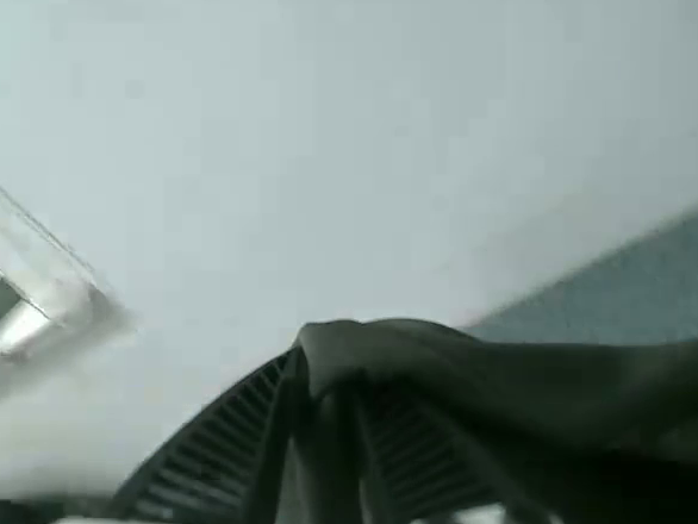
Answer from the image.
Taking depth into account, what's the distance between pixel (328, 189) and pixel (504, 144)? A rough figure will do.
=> Approximately 17 cm
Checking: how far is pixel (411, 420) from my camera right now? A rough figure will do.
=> Approximately 10 cm
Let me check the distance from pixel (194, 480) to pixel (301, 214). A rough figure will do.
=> Approximately 43 cm
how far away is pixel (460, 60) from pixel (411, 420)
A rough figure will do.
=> Approximately 40 cm
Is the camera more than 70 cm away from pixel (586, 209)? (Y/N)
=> N
